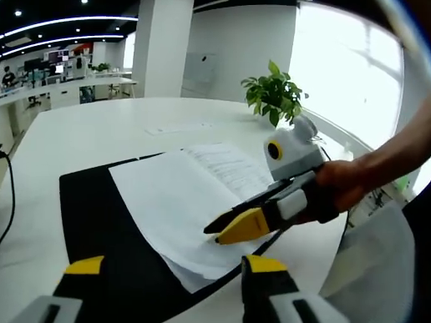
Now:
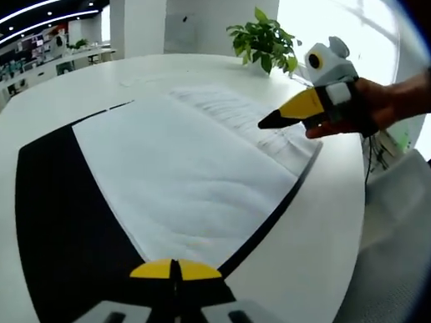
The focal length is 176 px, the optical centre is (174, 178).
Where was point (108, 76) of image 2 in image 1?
[133, 118]
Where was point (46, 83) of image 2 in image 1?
[70, 108]
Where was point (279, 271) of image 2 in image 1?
hidden
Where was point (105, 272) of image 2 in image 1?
[141, 281]
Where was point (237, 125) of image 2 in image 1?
[238, 187]
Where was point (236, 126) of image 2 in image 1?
[237, 188]
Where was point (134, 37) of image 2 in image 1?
[155, 72]
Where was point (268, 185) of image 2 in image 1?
hidden
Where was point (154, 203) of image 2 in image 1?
[175, 241]
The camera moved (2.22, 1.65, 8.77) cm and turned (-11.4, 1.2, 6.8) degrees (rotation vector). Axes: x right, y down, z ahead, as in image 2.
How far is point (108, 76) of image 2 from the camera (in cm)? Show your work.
In image 1: (133, 118)
Lens distortion: too large to triangulate
Estimated depth ≈ 50.8 cm
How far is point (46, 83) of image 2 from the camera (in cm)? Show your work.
In image 1: (70, 108)
Lens distortion: too large to triangulate
Estimated depth ≈ 58.5 cm
